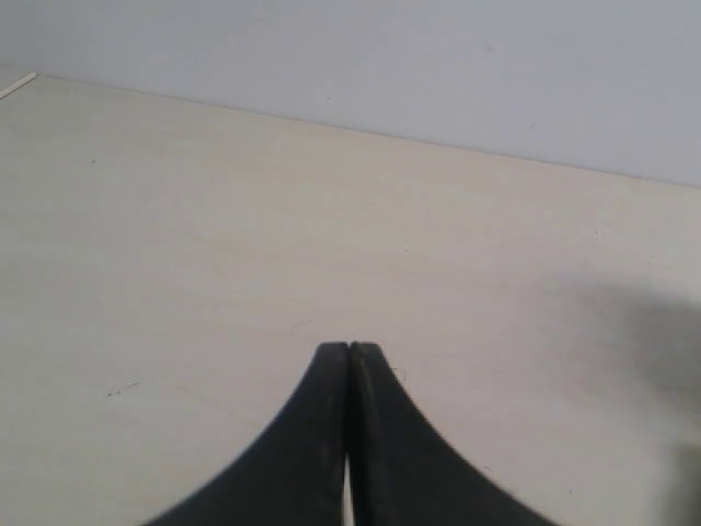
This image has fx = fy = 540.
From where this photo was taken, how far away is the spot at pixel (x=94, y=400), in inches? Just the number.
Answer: 12.1
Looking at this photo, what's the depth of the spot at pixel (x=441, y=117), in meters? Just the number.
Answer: 0.644
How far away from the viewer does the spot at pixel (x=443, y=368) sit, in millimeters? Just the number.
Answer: 365
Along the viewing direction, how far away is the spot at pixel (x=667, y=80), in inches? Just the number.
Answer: 23.5
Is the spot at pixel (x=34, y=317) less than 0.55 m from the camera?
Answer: Yes
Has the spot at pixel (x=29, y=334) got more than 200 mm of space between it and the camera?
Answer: Yes
